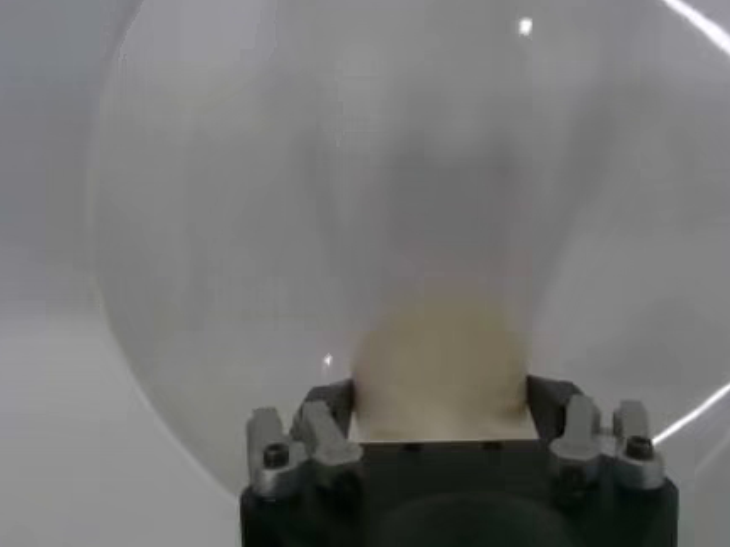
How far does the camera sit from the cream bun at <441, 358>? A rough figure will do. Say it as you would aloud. Twenty-three centimetres.
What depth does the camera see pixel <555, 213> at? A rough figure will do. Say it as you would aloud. Twenty-six centimetres.
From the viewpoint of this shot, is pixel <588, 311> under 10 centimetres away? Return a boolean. False
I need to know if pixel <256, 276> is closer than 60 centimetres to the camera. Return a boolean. True
